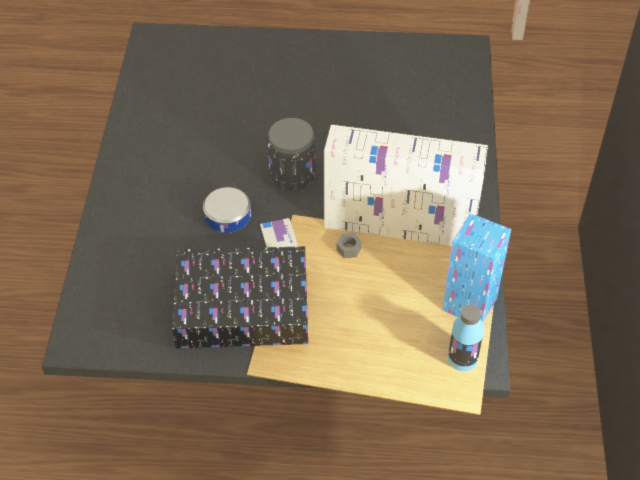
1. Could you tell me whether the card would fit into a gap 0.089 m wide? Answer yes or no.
Yes
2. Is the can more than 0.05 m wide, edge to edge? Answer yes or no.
Yes
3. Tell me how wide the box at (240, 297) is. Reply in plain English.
My estimate is 0.22 m.
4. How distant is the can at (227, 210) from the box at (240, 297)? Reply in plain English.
It's about 0.21 m.
